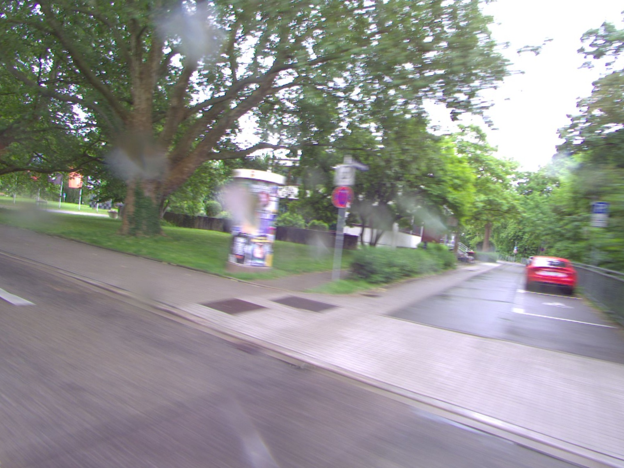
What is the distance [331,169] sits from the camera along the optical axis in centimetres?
2530

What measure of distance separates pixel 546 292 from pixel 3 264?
1775cm

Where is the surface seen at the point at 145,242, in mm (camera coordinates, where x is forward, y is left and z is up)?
(15052, 6293, -312)

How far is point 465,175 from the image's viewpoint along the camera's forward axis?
21955 mm

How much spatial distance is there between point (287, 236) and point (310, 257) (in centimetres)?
1516

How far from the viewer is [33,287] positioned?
24.1 feet

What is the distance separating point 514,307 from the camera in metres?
10.2

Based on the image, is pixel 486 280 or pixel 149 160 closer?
pixel 149 160

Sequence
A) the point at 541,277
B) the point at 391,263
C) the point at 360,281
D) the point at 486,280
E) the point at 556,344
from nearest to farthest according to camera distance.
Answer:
the point at 556,344 < the point at 360,281 < the point at 391,263 < the point at 541,277 < the point at 486,280

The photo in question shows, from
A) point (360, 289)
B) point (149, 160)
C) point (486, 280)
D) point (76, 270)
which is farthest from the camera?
point (486, 280)

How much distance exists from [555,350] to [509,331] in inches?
48.4

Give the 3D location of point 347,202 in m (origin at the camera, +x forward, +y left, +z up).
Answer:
(10.66, -1.00, 0.83)

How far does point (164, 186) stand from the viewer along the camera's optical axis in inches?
659

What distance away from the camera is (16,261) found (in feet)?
32.9

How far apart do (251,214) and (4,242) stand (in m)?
8.66

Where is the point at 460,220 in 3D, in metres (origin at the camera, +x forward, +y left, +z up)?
(25.13, -9.89, 0.84)

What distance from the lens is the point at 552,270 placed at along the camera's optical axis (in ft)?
47.6

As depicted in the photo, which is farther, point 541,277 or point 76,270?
point 541,277

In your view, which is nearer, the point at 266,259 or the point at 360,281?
the point at 266,259

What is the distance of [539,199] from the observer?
1672 inches

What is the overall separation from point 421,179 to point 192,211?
2606 centimetres

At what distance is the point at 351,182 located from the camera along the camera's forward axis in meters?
12.8

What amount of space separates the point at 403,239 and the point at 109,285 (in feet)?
106
